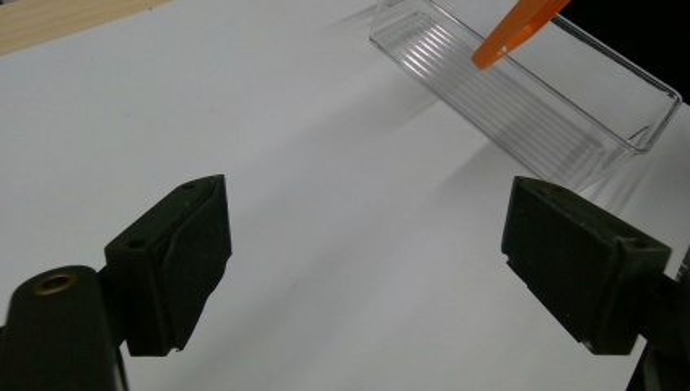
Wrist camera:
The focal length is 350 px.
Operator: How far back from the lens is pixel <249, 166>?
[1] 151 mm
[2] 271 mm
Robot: [2] 271 mm
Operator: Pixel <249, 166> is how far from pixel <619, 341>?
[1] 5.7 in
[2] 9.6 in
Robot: [2] 9.6 in
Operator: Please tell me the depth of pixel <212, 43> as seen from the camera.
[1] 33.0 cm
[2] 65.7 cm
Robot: [1] 33.0 cm
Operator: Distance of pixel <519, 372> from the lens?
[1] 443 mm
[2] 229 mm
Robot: [2] 229 mm
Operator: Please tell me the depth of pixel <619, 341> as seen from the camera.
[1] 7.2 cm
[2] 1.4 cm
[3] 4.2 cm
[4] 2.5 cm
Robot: [1] 7.2 cm
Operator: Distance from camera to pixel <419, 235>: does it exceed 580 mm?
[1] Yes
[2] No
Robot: [2] No
